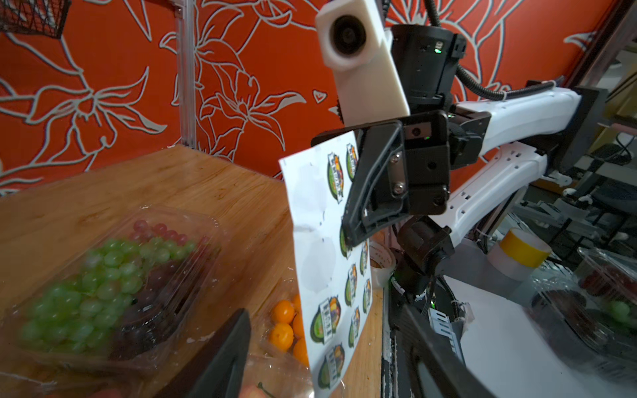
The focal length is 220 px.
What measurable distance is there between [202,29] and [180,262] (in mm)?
681

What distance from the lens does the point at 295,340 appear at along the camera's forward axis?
30.6 centimetres

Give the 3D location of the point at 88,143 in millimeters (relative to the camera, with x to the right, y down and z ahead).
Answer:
(-565, -111, 538)

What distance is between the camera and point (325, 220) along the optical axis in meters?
0.098

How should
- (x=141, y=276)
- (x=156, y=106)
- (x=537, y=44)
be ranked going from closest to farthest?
1. (x=141, y=276)
2. (x=537, y=44)
3. (x=156, y=106)

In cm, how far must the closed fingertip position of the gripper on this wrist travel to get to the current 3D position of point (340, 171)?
6.4

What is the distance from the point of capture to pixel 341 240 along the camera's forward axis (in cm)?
11.1

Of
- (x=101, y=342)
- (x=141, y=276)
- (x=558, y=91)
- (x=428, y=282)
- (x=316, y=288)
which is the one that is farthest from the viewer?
(x=428, y=282)

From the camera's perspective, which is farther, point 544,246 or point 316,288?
point 544,246

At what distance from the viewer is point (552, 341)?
41.7 cm

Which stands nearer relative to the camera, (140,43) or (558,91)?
(558,91)

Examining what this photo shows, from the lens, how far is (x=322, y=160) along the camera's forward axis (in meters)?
0.100

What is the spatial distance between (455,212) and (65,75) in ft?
2.631

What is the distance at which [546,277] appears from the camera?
568mm

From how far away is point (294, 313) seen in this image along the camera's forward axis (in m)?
0.328

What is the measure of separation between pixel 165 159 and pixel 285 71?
429mm

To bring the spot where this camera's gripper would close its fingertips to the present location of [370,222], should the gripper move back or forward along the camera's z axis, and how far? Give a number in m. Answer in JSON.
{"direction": "forward", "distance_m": 0.040}

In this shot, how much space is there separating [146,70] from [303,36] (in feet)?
1.456

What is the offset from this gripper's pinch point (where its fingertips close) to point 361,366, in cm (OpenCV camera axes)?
(5.4, 17.9, 21.8)

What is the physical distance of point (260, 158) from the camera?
2.616 ft

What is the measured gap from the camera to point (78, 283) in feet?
0.795

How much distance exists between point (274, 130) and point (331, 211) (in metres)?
0.694

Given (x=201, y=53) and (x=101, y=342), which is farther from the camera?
(x=201, y=53)

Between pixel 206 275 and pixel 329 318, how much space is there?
26.3cm

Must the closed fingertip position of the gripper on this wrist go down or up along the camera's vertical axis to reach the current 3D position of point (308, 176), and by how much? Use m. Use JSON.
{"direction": "up", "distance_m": 0.057}

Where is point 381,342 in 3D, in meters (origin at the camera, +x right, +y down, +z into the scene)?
(0.093, 0.221, 0.350)

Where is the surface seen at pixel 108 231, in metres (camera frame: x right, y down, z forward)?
(-0.380, 0.064, 0.396)
